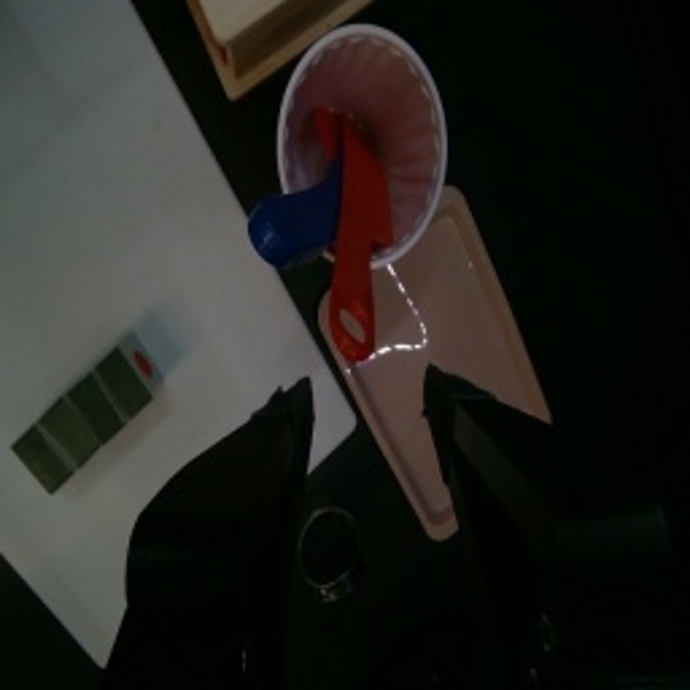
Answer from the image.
<question>Of pixel (499,206) and pixel (9,171), is the latter farther from the camera? Format: JSON</question>
<answer>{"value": false}</answer>
<question>How far away does pixel (467,66) sit from the point where this was shot in centimetres? Format: JSON</question>
<answer>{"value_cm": 34.9}</answer>
<question>Say the depth of pixel (367,386). Measure in centimetres. Format: JSON</question>
<answer>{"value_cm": 37.7}</answer>
<question>Looking at this photo, what's the depth of pixel (491,106) in centimetres? Format: JSON</question>
<answer>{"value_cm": 35.9}</answer>
<question>how far between pixel (206,346) and pixel (491,106)
Measure in centimetres. Format: JSON</question>
<answer>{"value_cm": 28.4}</answer>
<question>How far into the scene is pixel (270,335), counting from the camera in centimetres? Format: JSON</question>
<answer>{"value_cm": 34.8}</answer>
